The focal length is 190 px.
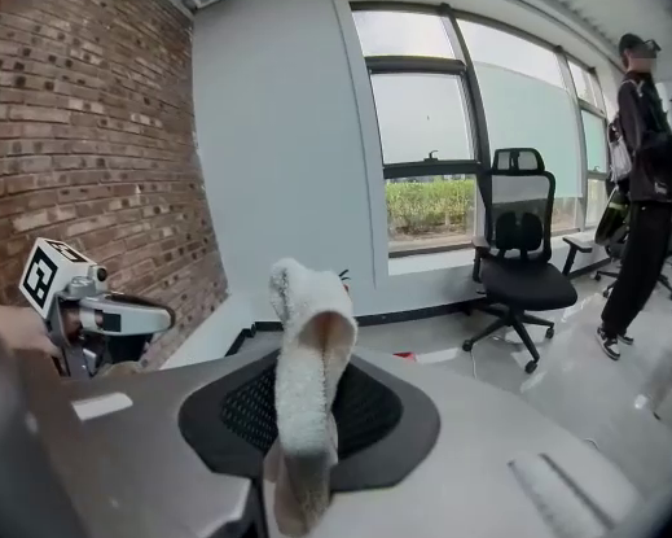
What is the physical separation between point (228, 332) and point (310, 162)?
4.022ft

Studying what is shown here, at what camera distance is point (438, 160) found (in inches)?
50.03

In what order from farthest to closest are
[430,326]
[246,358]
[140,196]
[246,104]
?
1. [430,326]
2. [246,104]
3. [140,196]
4. [246,358]

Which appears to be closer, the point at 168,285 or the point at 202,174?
the point at 168,285

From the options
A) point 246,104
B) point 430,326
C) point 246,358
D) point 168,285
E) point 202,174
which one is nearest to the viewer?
point 246,358

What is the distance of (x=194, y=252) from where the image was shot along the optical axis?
983 mm

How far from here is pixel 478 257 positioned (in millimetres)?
1005

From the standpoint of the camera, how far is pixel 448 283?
1.30 metres

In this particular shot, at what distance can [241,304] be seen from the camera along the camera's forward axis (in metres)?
1.36

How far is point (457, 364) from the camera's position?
97.2cm

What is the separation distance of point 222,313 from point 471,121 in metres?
2.35

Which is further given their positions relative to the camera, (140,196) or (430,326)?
(430,326)

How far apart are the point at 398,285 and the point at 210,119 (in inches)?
66.09

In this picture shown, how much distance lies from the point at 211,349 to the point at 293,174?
117.3cm

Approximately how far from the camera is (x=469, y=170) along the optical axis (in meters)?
1.29

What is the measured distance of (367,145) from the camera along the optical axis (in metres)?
0.99

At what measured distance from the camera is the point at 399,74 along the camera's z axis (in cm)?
101.9

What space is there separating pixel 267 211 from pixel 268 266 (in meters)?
0.37

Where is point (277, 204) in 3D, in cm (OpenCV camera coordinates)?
(-35.6, -39.7, 112.0)

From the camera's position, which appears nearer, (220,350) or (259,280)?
(220,350)

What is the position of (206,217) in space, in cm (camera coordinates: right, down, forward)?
(-85.1, -33.1, 109.4)

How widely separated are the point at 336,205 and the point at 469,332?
119.3 centimetres

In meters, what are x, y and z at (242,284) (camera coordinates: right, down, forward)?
(-0.673, 0.122, 1.326)
